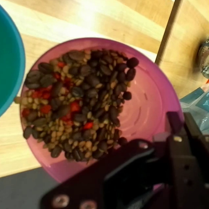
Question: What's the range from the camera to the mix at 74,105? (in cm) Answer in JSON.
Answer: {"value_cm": 18.5}

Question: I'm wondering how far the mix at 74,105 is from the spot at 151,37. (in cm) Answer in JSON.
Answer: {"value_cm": 29.4}

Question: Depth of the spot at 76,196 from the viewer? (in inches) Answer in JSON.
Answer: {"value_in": 3.4}

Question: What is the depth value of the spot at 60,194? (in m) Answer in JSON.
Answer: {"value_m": 0.089}

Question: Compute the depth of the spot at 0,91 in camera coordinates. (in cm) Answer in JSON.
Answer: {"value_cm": 22.1}

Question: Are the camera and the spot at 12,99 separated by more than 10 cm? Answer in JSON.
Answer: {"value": true}

